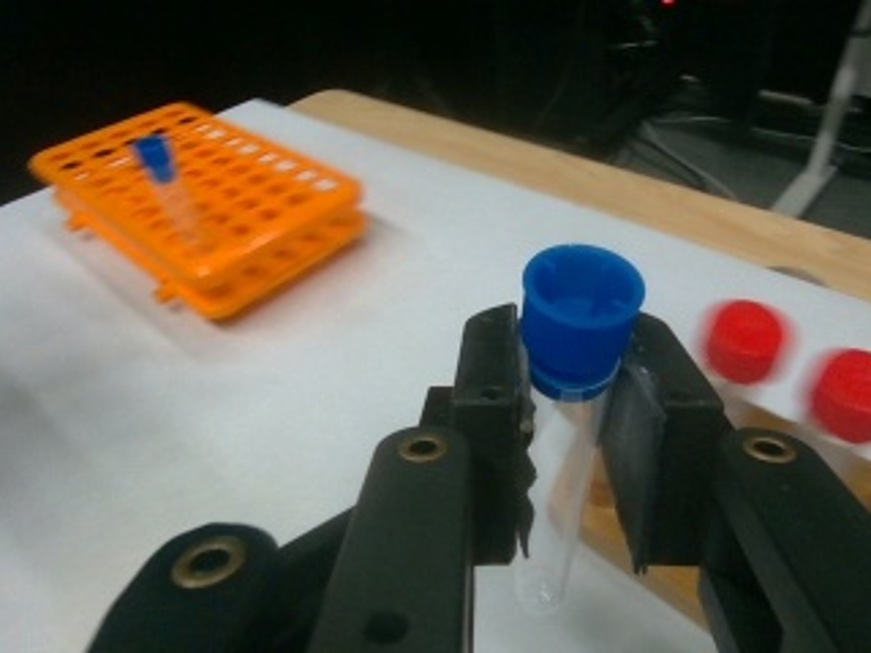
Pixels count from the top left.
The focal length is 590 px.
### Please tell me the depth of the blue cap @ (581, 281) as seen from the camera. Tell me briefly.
The blue cap @ (581, 281) appears at a camera distance of 8.5 centimeters.

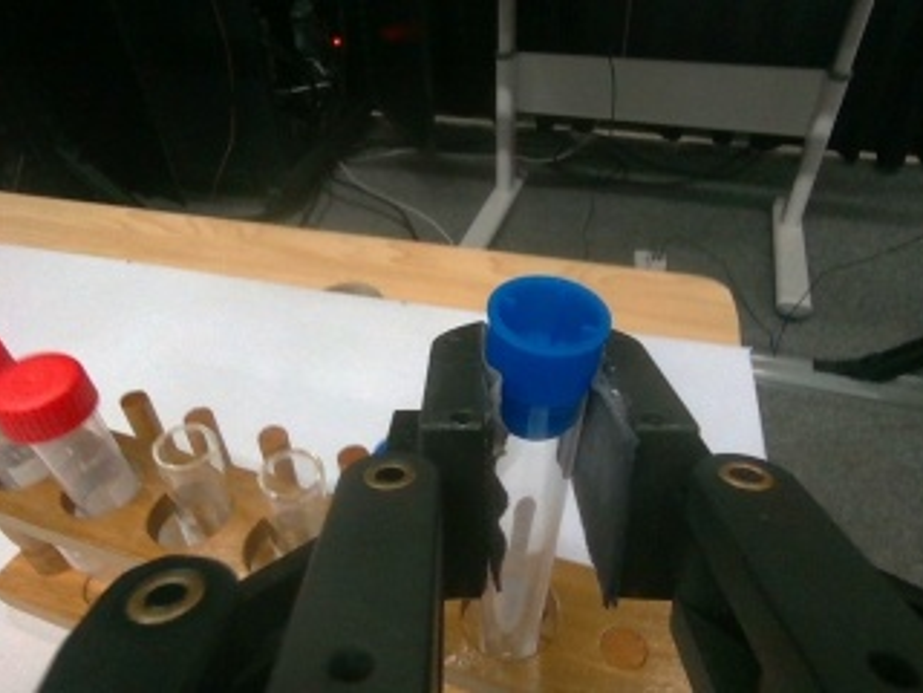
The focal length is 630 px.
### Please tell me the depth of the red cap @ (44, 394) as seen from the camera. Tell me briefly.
The red cap @ (44, 394) appears at a camera distance of 14.1 centimeters.

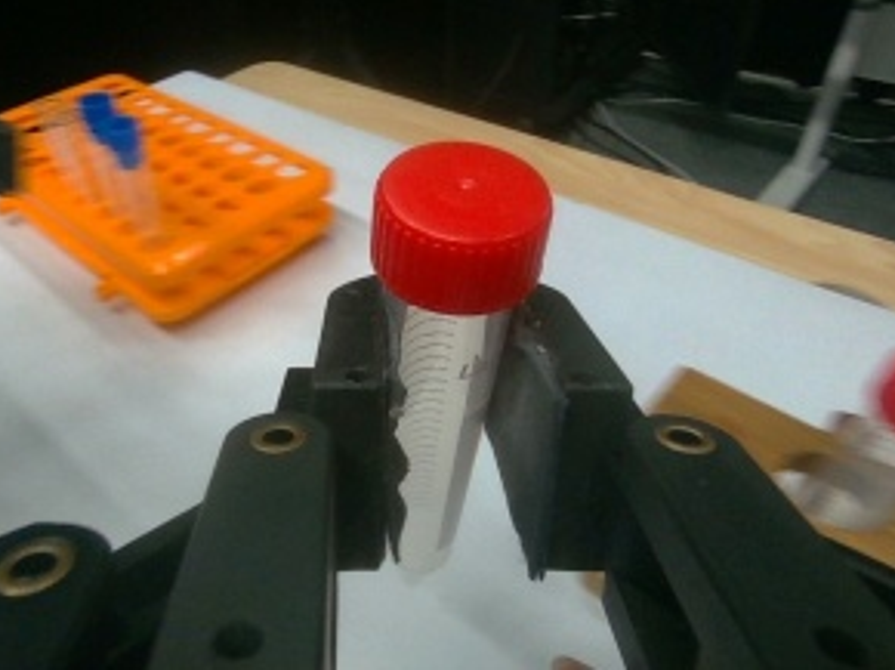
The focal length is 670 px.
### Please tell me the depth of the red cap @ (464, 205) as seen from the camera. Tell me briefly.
The red cap @ (464, 205) appears at a camera distance of 7.1 centimeters.

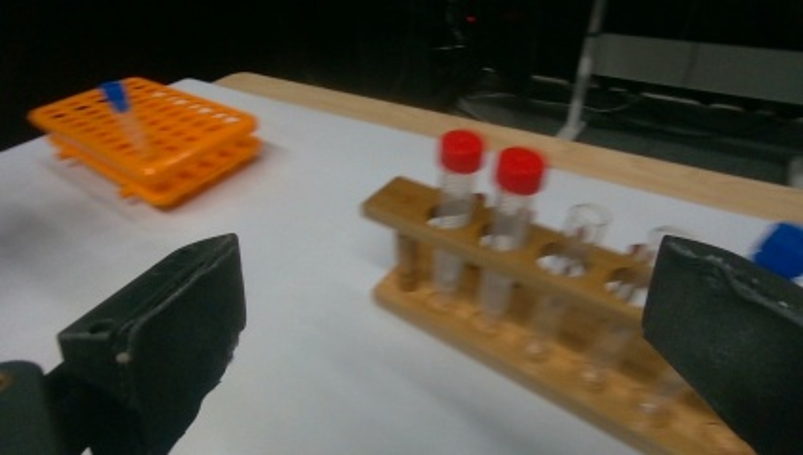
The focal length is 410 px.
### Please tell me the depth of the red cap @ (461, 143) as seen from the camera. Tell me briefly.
The red cap @ (461, 143) appears at a camera distance of 17.7 centimeters.

